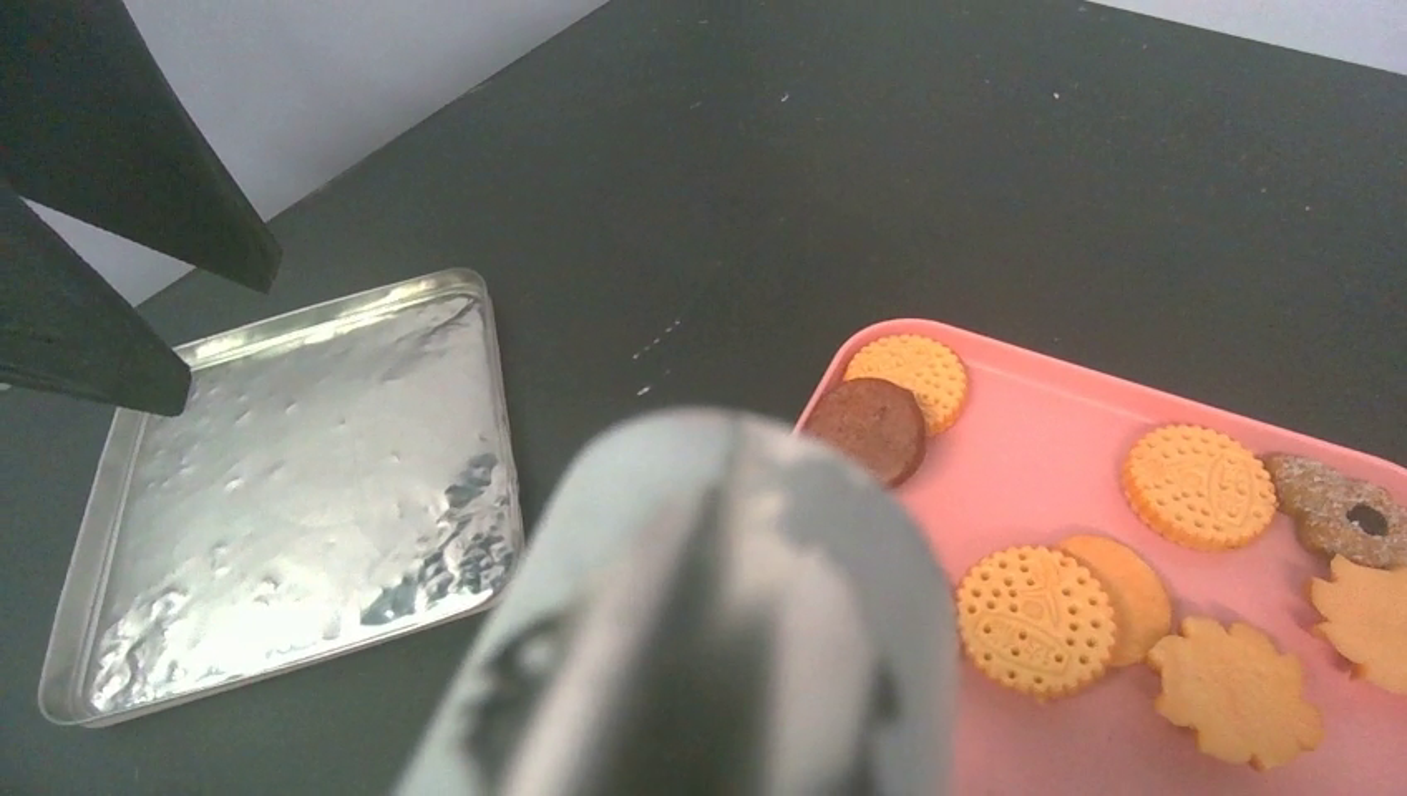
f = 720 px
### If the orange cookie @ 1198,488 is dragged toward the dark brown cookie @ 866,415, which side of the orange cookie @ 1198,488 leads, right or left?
left

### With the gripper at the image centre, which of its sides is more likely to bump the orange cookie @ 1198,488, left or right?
right

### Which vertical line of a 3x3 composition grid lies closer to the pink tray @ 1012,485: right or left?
right

